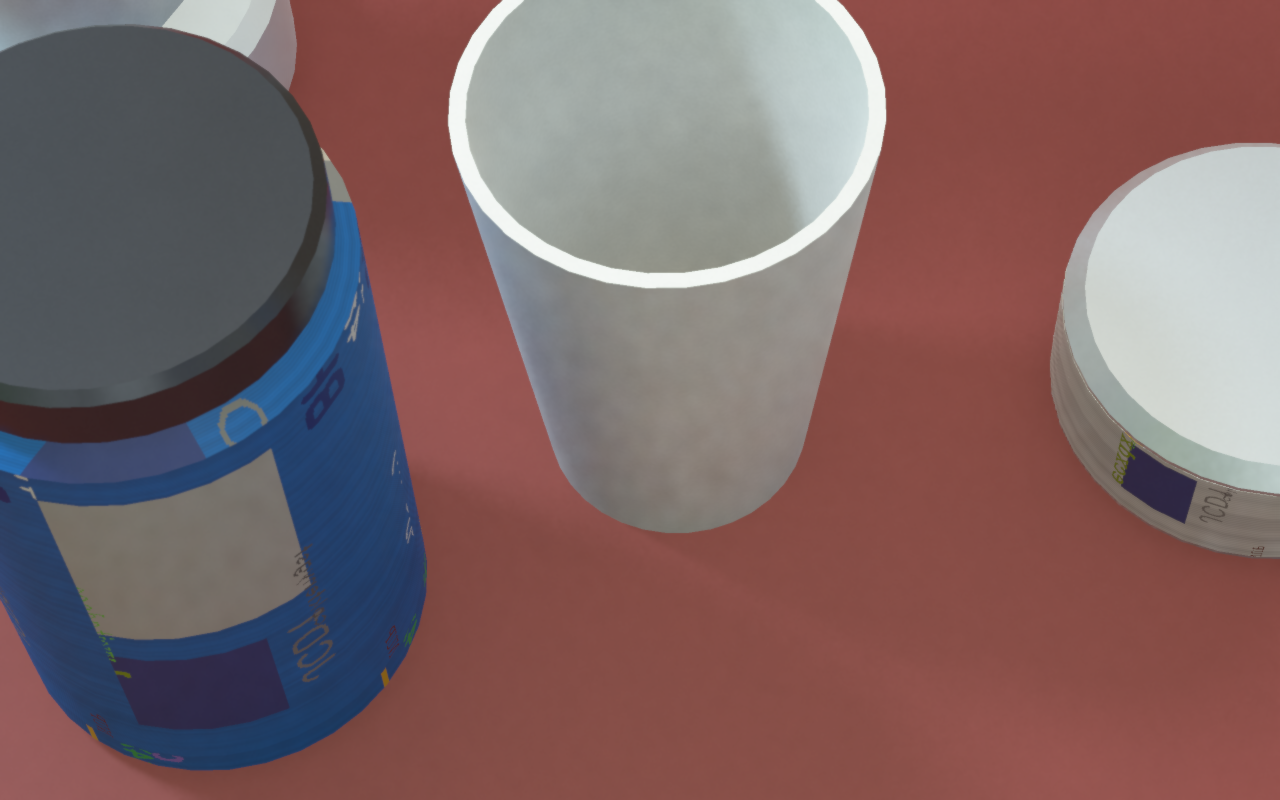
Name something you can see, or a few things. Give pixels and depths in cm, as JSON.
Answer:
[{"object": "jar", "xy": [192, 406], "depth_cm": 42.5}]

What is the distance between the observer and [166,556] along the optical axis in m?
0.453

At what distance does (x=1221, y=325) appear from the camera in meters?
0.540

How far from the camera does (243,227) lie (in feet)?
1.414

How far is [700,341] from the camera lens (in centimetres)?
48.0

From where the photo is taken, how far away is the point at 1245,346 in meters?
0.538

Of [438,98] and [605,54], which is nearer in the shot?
[605,54]

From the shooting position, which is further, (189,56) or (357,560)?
(357,560)

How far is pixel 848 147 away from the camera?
0.499m

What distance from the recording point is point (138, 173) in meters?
0.437

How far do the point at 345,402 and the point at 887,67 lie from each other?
211 millimetres

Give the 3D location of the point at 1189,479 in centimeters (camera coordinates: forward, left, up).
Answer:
(53.0, -10.8, -1.6)

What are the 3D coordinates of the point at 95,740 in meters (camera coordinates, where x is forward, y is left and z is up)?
(0.539, 0.109, -0.068)

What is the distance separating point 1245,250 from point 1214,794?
11.1 cm

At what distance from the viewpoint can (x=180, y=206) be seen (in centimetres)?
43.4

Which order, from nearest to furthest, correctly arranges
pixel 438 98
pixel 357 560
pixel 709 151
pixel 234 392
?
pixel 234 392, pixel 357 560, pixel 709 151, pixel 438 98

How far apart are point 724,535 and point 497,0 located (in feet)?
0.501
